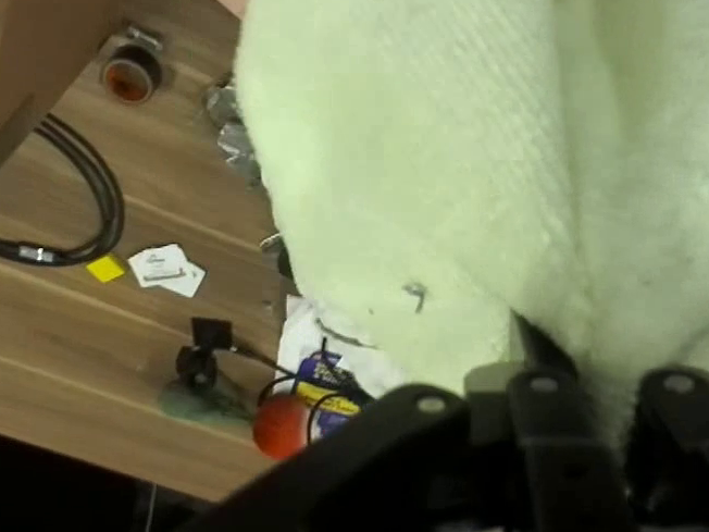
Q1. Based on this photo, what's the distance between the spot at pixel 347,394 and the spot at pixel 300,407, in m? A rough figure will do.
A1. 0.06 metres

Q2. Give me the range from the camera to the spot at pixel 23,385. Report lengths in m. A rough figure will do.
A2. 1.09 metres

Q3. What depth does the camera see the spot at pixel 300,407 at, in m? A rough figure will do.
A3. 1.01 metres

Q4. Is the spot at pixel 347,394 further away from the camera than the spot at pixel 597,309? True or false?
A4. true

